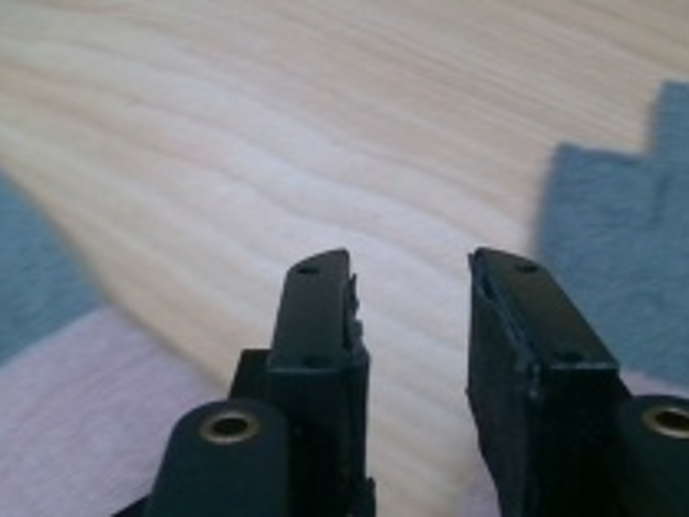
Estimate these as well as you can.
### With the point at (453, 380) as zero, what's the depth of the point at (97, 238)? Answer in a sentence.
The front-to-back separation from the point at (453, 380) back to the point at (97, 238) is 2.9 centimeters.

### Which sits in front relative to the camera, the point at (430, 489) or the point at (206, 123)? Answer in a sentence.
Of the point at (430, 489) and the point at (206, 123), the one in front from the camera's view is the point at (430, 489).

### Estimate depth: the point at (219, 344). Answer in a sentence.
The distance between the lens and the point at (219, 344) is 18.7 centimeters.

